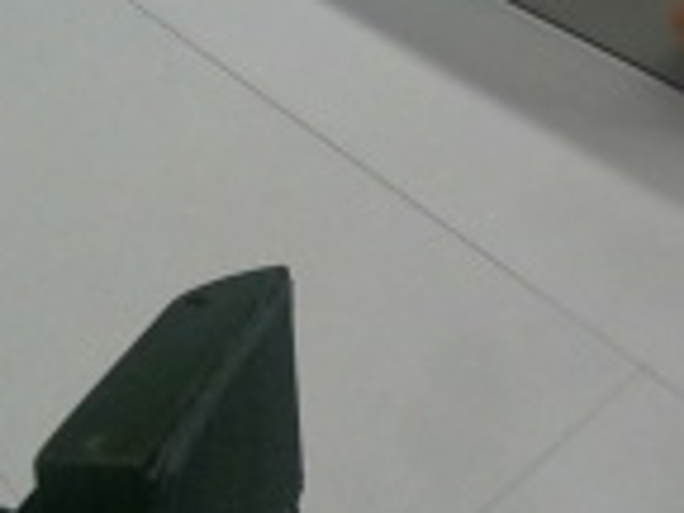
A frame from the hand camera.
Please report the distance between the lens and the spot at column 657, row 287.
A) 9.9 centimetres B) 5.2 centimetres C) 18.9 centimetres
C
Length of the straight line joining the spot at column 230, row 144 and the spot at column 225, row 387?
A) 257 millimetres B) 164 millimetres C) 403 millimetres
B
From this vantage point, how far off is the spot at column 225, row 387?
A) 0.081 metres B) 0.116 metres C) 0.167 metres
A
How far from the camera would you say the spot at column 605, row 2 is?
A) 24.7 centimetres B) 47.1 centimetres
A
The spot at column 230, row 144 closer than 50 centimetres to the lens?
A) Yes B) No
A
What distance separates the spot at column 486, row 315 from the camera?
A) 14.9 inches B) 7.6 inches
B
